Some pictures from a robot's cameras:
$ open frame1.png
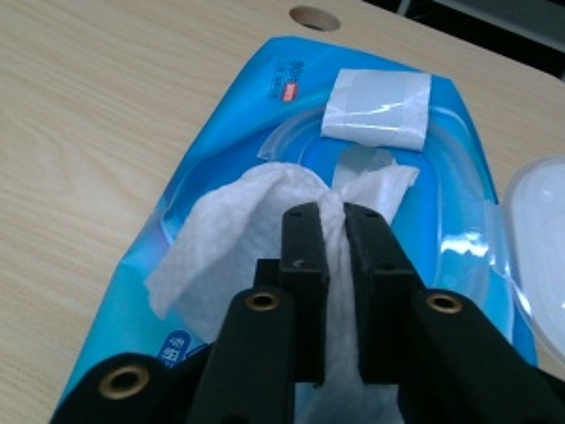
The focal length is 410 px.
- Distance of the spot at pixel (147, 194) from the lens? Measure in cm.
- 20.6 cm.
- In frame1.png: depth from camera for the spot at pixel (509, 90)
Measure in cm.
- 35.6 cm.
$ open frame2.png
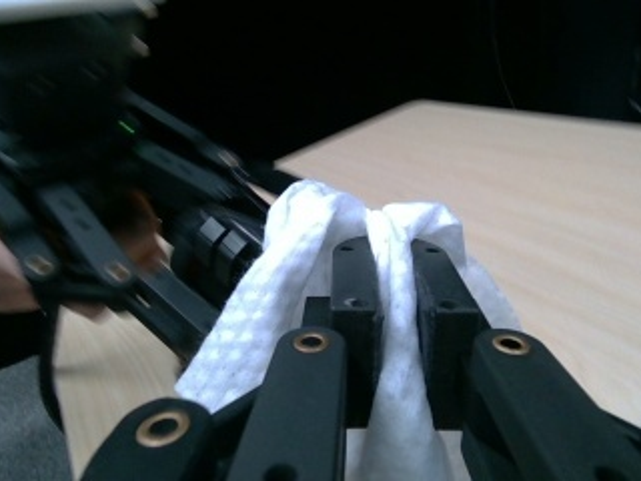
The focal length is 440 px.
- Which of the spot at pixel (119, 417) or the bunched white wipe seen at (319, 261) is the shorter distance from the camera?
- The bunched white wipe seen at (319, 261).
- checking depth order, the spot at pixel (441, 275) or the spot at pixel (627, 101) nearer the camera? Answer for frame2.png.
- The spot at pixel (441, 275).
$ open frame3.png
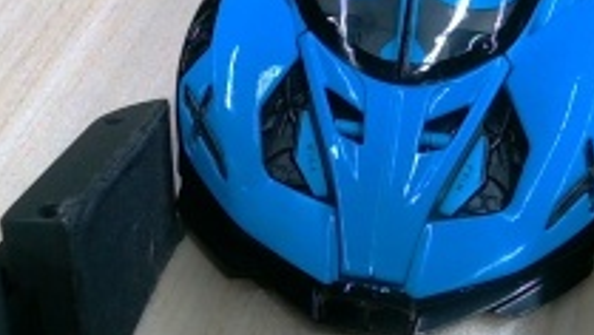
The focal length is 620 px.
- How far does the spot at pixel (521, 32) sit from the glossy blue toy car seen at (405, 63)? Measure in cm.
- 1.7 cm.
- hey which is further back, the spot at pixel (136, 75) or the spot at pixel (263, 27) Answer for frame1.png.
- The spot at pixel (263, 27).
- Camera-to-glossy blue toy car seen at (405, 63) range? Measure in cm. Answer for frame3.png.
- 8.0 cm.
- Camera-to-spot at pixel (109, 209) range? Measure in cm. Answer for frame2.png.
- 18.6 cm.
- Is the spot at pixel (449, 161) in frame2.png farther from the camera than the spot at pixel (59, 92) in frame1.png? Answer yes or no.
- Yes.
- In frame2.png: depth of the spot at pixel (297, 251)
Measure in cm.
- 9.1 cm.
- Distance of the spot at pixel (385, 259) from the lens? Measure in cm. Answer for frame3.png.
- 7.8 cm.
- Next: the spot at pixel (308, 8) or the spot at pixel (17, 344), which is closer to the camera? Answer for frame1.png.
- The spot at pixel (17, 344).
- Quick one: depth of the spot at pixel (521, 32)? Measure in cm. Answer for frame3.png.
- 8.1 cm.
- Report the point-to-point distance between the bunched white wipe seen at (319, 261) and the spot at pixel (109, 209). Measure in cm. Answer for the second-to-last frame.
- 12.6 cm.
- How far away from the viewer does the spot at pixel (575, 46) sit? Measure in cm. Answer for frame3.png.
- 8.0 cm.
